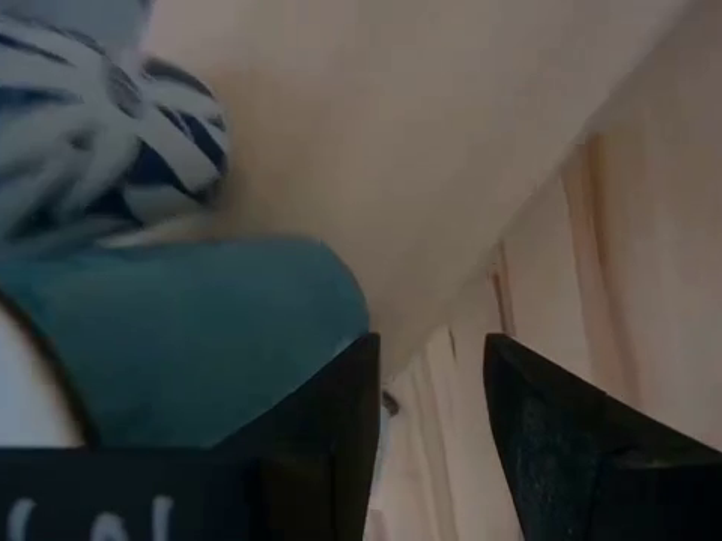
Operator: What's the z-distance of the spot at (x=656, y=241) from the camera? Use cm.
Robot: Roughly 26.1 cm
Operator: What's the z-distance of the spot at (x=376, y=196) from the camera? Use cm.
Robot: Roughly 18.7 cm
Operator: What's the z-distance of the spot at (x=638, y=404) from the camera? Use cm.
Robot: Roughly 28.3 cm
